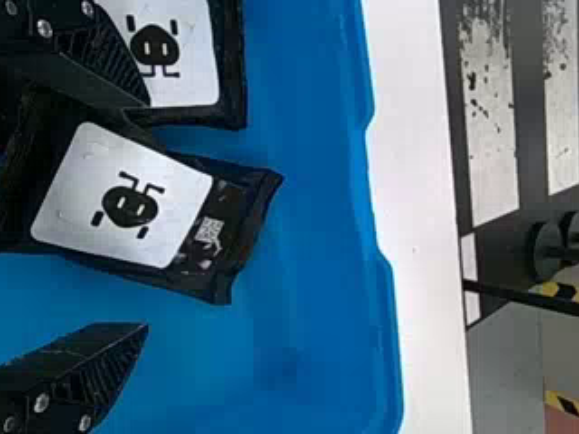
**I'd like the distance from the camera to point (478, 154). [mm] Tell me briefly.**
Seen from the camera, point (478, 154) lies at a depth of 1738 millimeters.

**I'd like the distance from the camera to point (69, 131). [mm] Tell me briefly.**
Seen from the camera, point (69, 131) lies at a depth of 163 millimeters.

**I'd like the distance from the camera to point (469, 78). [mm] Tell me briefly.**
Seen from the camera, point (469, 78) lies at a depth of 1663 millimeters.

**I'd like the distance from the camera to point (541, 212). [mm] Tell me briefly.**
Seen from the camera, point (541, 212) lies at a depth of 2107 millimeters.

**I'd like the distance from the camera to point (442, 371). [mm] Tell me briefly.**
Seen from the camera, point (442, 371) lies at a depth of 395 millimeters.

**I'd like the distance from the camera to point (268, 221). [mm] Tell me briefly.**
Seen from the camera, point (268, 221) lies at a depth of 269 millimeters.

